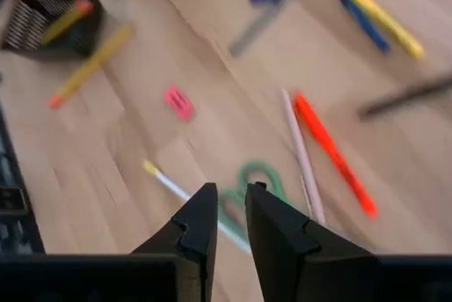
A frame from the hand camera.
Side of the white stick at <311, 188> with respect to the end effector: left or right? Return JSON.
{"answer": "right"}
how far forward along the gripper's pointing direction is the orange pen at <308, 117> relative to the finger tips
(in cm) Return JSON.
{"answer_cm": 18.6}
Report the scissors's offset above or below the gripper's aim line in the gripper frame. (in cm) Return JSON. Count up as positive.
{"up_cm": -10.0}
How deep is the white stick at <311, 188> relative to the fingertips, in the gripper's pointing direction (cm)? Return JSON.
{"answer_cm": 14.8}
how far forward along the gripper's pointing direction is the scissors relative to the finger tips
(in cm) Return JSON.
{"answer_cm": 17.0}
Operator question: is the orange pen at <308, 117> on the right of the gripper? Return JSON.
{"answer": true}
